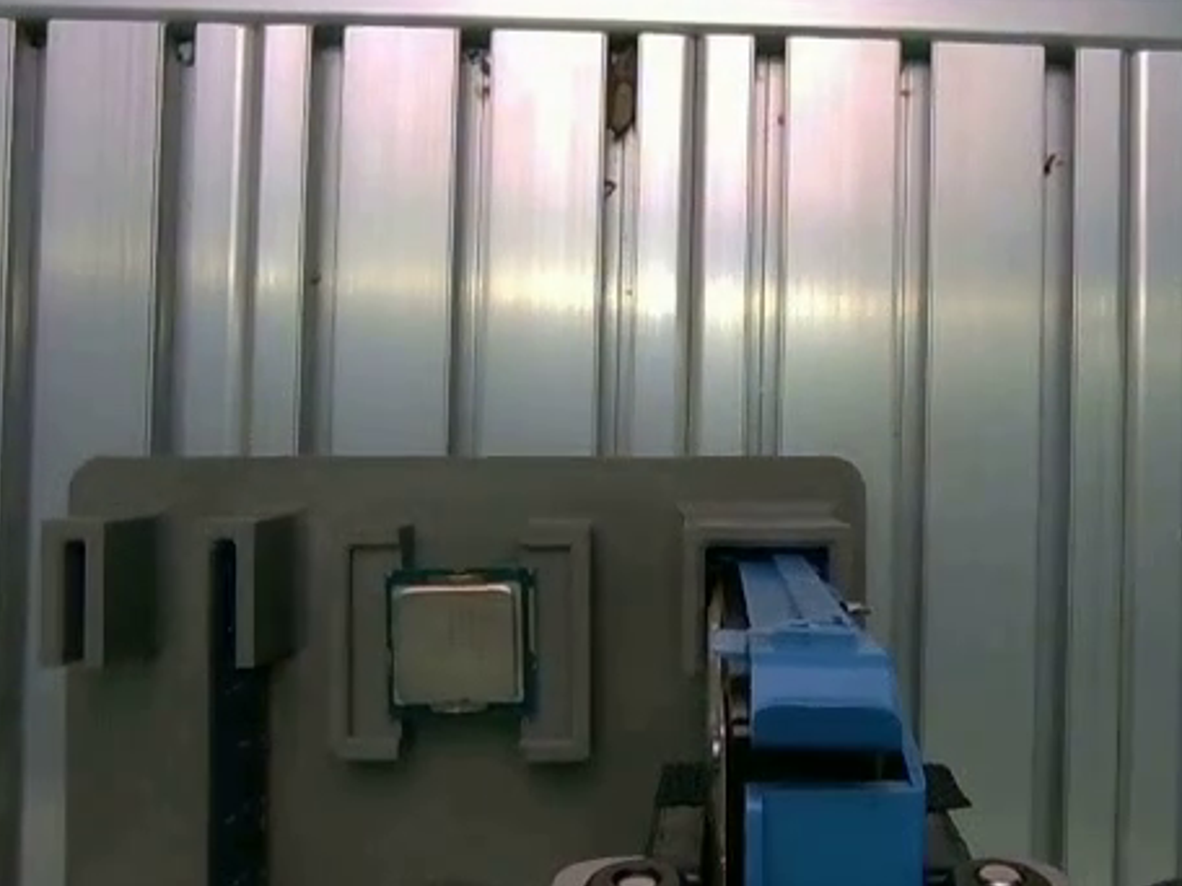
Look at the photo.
Width-wise, the small square silver chip comes in at 3.2cm.
Along the camera's viewing axis, the small square silver chip is 25.3cm out.
